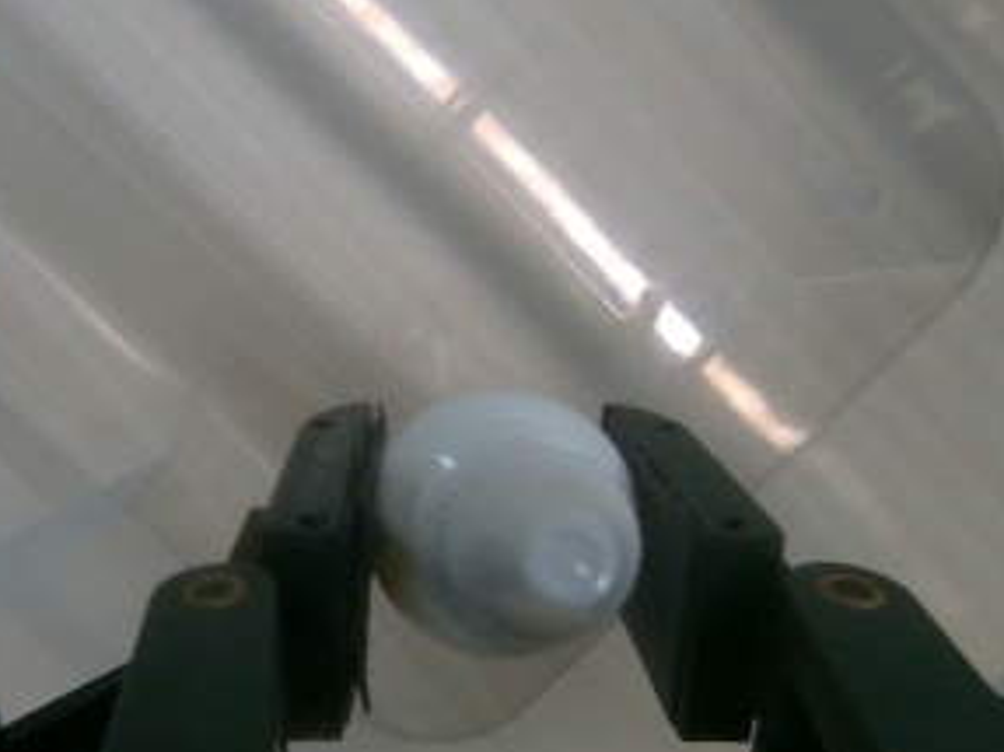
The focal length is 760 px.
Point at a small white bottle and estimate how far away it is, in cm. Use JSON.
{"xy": [498, 508], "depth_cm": 7.7}
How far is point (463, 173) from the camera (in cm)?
14.9
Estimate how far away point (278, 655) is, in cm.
6.4
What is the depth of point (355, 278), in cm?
15.2
